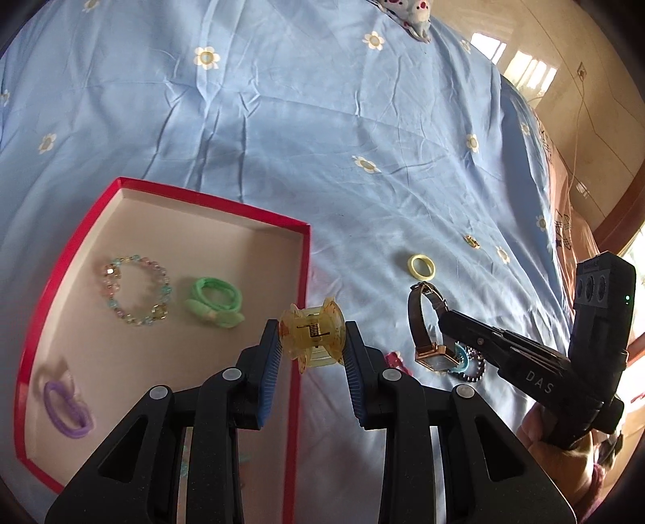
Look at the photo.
Distance of the red box at 267,279 from the lens? (Unit: centimetres) Just the number. 22.0
Estimate the distance from the camera to the spot at pixel 202,98. (Unit: centimetres) Just the number. 30.2
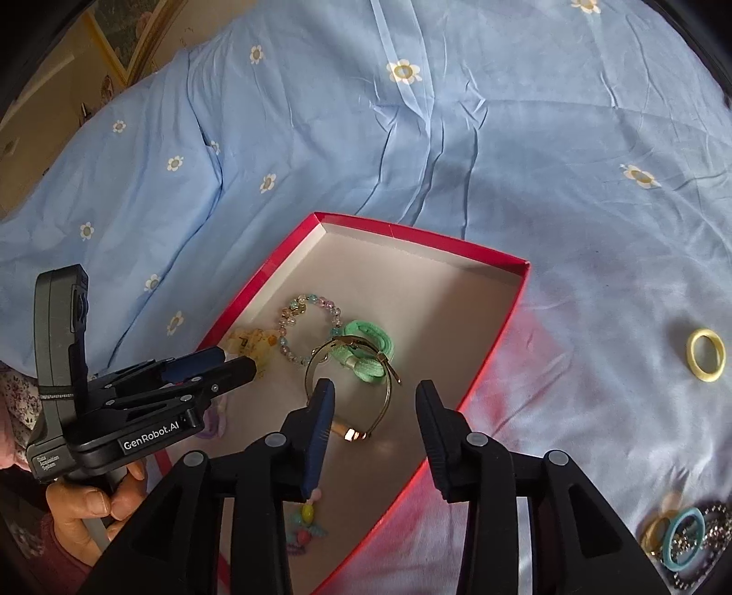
Distance of the red box at 430,236 from the lens? (Unit: centimetres) Just the number. 19.8
Estimate the distance from the camera to the spot at pixel 182,156. (Unit: centimetres) Just the number. 53.0
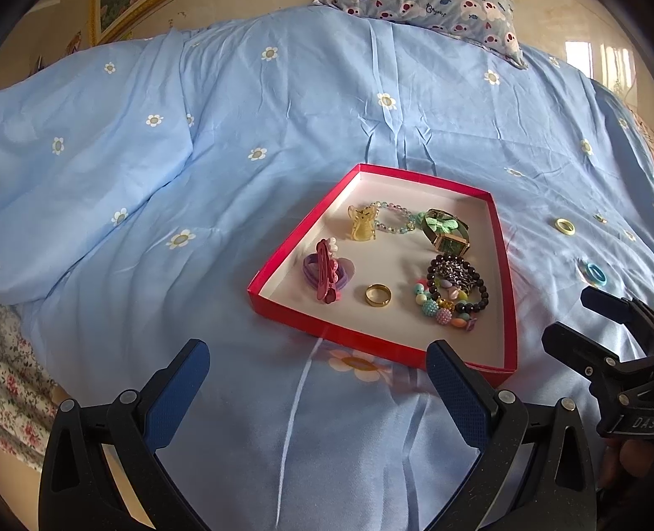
Distance of the blue bedspread at 287,131 from the lens? (Unit: centimetres) Just the number. 55.4
Estimate the distance from the camera to the red tray at 508,304. (Unit: centimetres) Just the number. 18.0
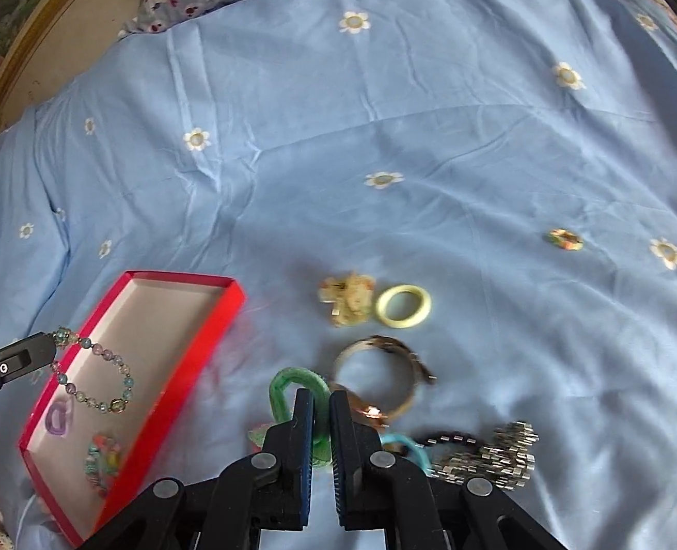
Distance of the spot at pixel 309,401 from the lens? (Unit: centimetres) Just the number. 10.8
Estimate the distance from the camera to the gold brooch at 347,298. (Unit: centimetres) Just the number. 23.1
